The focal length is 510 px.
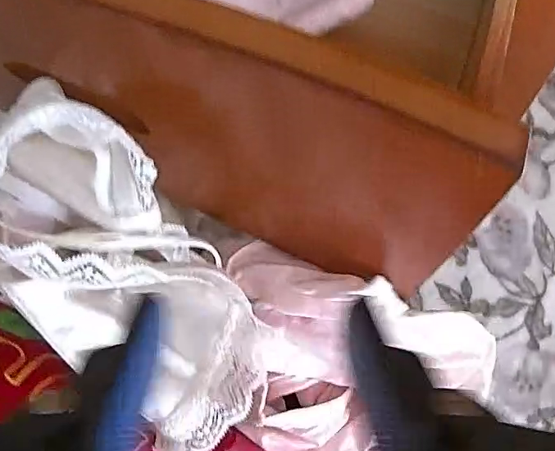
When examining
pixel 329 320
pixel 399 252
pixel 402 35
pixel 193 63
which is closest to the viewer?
pixel 193 63

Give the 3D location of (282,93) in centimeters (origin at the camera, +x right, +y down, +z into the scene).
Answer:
(0.2, -4.2, 15.6)

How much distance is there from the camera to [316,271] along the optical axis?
10.34 inches

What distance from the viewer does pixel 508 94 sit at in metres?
0.34

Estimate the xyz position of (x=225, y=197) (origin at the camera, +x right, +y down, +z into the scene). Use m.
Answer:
(-0.026, -0.014, 0.251)

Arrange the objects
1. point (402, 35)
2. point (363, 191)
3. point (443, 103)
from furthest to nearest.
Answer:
point (402, 35)
point (363, 191)
point (443, 103)

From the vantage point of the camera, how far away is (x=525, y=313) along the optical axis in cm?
38.7

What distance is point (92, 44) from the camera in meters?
0.18

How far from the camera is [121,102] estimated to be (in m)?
0.21

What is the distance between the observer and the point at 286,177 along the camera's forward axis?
0.20 m

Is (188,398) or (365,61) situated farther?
(188,398)

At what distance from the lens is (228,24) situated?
14.9 centimetres

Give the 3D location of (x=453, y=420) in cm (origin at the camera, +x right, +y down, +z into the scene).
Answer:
(3.2, 3.6, 8.3)

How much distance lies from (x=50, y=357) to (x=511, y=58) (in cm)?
34.5

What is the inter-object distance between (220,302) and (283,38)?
0.13 m

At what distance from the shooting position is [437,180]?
157 millimetres

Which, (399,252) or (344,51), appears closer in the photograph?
(344,51)

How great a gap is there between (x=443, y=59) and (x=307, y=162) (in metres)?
0.14

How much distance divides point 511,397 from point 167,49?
0.36 meters

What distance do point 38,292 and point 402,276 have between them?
0.16 m

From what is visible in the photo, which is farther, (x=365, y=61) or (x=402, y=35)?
(x=402, y=35)

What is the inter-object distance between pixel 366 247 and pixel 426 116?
0.10 m

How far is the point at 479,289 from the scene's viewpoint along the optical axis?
39.5 cm
